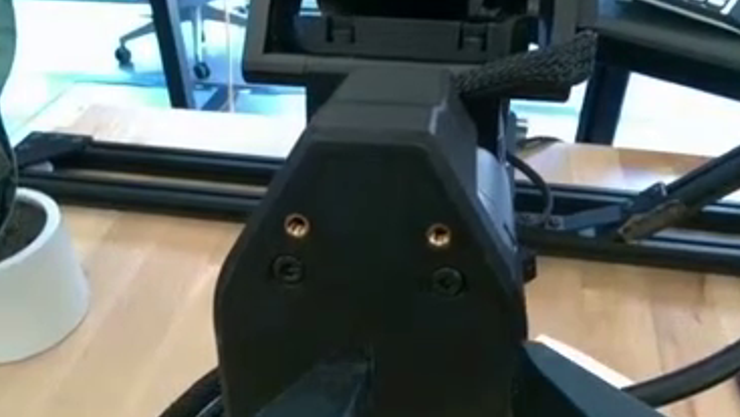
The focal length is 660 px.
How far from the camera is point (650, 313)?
44.9cm

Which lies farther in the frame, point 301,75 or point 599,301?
point 599,301

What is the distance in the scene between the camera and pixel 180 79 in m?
2.200

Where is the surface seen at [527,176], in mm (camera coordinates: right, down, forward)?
(126, -25, 524)

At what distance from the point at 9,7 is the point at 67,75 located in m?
2.614

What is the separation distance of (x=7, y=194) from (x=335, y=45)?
317 mm

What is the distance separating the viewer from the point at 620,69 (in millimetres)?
735

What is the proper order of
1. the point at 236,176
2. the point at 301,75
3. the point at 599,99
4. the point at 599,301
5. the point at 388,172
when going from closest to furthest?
the point at 388,172 → the point at 301,75 → the point at 599,301 → the point at 236,176 → the point at 599,99

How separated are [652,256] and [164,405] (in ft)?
1.183

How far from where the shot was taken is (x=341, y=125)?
111mm

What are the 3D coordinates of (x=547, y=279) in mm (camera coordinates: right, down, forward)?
(131, 53, 479)

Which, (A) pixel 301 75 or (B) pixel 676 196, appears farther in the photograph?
(B) pixel 676 196

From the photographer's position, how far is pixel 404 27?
159mm

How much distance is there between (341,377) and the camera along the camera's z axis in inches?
3.42

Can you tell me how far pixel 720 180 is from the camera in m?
0.434

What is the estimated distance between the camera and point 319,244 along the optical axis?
4.50 inches

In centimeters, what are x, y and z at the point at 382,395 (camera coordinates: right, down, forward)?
(0.2, 3.6, 12.1)

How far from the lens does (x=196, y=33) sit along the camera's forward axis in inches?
105.62

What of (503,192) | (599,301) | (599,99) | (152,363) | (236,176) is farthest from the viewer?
(599,99)

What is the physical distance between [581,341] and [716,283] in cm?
13.0

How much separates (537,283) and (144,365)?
0.914ft

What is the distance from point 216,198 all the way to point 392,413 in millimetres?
437

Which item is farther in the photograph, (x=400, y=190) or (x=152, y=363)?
(x=152, y=363)
